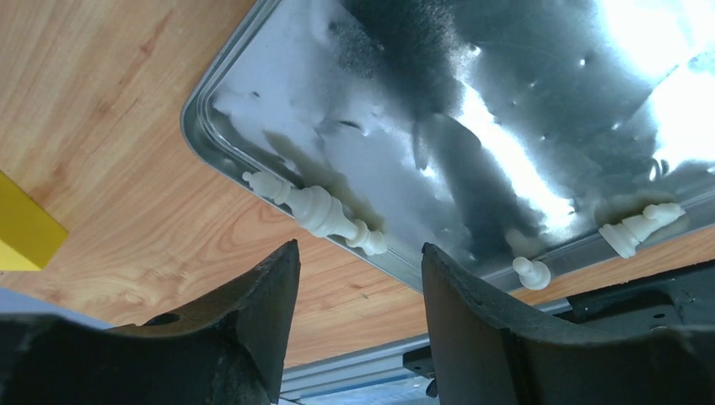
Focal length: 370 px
What distance is the surface at 384,63 from the camera at?
Answer: 12.0 centimeters
What distance is the surface at 64,298 from the camera at?
Answer: 27.1 centimeters
What distance is the surface at 219,113 from the camera at?
Answer: 13.8 centimeters
What distance is the surface at 180,78 from the camera at?
Answer: 13.0 centimeters
What distance is the surface at 555,370 from the camera at?
Answer: 5.0 centimeters
What distance is the surface at 114,148 from the camera at?
Answer: 15.6 centimeters
